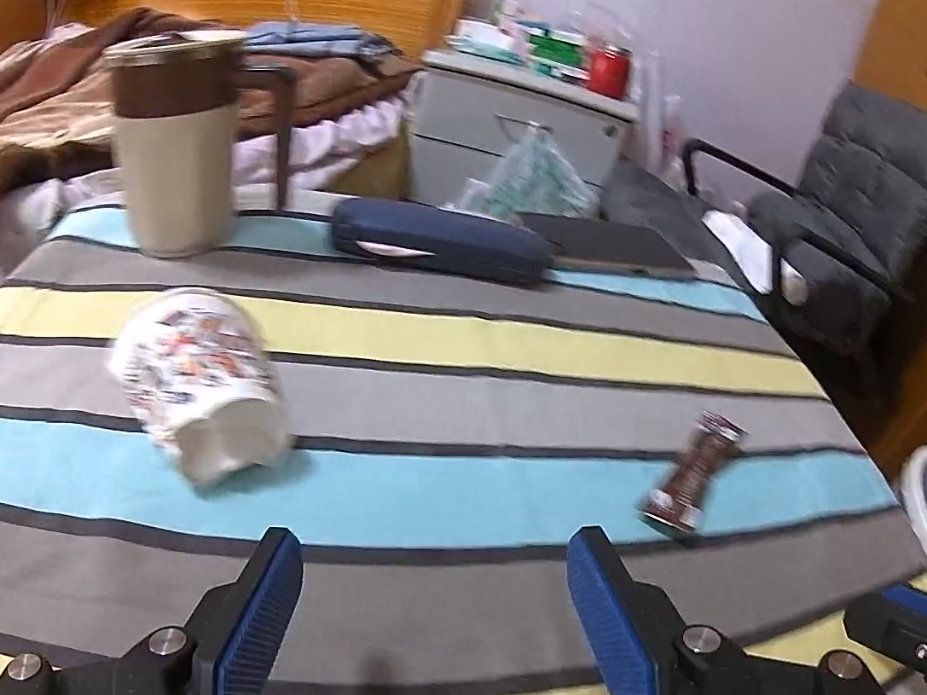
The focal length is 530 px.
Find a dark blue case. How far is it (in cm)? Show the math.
Location: (470, 246)
Edges: (332, 221), (551, 257)
Apparent size = √((551 - 332)² + (257 - 221)²) = 222 px
Actual size ≈ 14.3 cm
Depth = focal length × actual size / apparent size = 530 × 14.3 / 222 = 34.1 cm
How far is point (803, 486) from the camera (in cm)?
24.6
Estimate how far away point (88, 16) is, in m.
1.071
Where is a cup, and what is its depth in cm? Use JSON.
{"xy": [190, 365], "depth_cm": 17.5}
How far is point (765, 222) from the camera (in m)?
0.753
